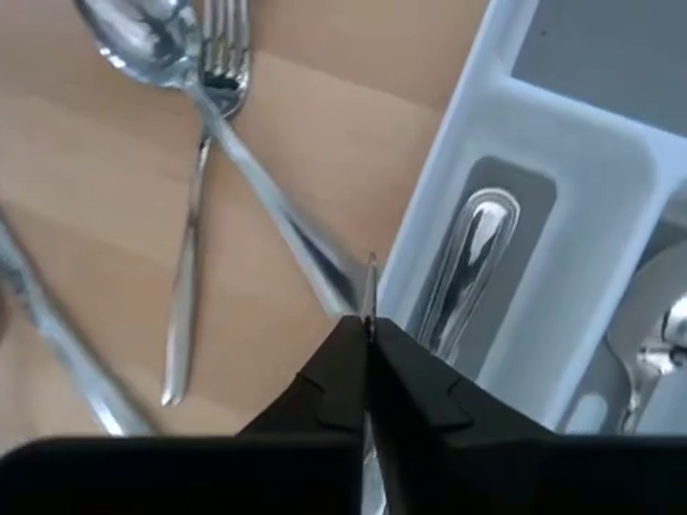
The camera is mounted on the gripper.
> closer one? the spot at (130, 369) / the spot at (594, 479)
The spot at (594, 479) is closer.
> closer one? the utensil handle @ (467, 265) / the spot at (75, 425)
The utensil handle @ (467, 265) is closer.
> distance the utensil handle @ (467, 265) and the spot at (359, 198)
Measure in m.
About 0.048 m.
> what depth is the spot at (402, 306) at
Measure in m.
The spot at (402, 306) sits about 0.173 m away.
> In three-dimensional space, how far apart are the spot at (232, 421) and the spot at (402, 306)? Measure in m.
The distance is about 0.089 m.
